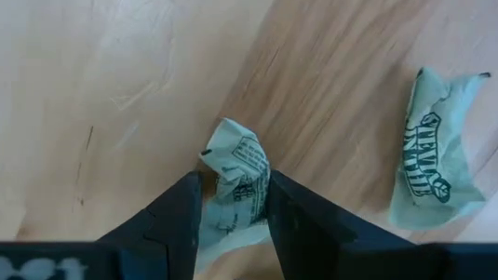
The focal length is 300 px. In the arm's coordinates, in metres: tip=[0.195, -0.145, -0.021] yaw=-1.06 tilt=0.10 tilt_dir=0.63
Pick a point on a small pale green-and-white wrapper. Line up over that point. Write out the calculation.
Small pale green-and-white wrapper: at (238, 180)
Going straight down, the gripper lands at: (234, 185)
Gap right in the image: about 0.000 m
Gap up in the image: about 0.006 m
Image right, in the arm's axes = (cos(yaw), sin(yaw)) = (cos(-1.06), sin(-1.06)) = (0.489, -0.872)
Image up, in the arm's axes = (-sin(yaw), cos(yaw)) = (0.872, 0.489)
Move = gap right * image right + gap up * image up = 0.000 * (0.489, -0.872) + 0.006 * (0.872, 0.489) = (0.005, 0.003) m
Goal = tip + move = (0.195, -0.145) + (0.005, 0.003) = (0.200, -0.142) m
Distance to move = sqrt(0.005^2 + 0.003^2) = 0.006 m
Lined up before moving (within 0.02 m)? 0.006 < 0.02, so yes
